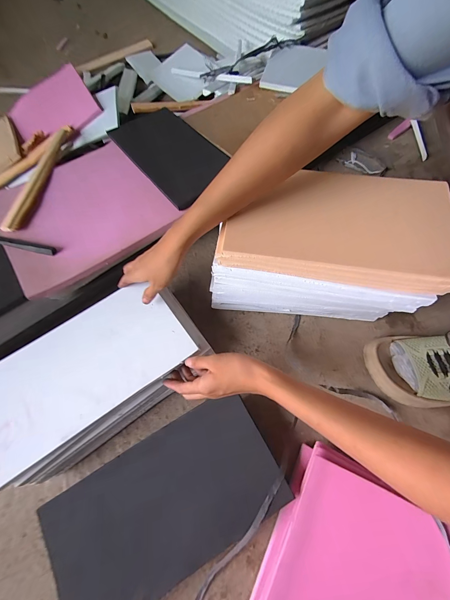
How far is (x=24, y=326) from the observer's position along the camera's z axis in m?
0.406

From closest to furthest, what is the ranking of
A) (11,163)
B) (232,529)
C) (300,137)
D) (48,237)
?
(300,137) → (232,529) → (48,237) → (11,163)

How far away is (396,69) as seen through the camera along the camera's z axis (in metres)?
0.181

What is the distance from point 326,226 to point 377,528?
363mm

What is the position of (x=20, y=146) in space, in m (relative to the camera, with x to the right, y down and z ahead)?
(-0.477, -0.360, 0.579)

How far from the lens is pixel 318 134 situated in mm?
243

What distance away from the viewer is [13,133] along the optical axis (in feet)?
1.963

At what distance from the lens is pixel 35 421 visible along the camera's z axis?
13.45 inches

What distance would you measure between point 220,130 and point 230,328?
17.01 inches

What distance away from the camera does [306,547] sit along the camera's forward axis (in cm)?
31.7

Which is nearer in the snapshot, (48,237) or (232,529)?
(232,529)

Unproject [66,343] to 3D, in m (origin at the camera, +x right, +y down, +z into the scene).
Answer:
(-0.233, 0.063, 0.378)

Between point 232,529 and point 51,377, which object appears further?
point 51,377

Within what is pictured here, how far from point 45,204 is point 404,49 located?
54.1 centimetres

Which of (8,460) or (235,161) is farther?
(8,460)

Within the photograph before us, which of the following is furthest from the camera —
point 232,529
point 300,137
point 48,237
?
point 48,237

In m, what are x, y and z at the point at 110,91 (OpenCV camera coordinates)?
(-0.276, -0.504, 0.595)

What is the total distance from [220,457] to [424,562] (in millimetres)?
246

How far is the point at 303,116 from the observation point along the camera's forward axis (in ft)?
0.762

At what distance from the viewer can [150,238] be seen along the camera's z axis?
0.432 meters

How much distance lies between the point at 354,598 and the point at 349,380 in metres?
0.244

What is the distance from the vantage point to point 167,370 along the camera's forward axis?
0.363 meters

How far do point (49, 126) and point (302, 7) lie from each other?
0.794 metres
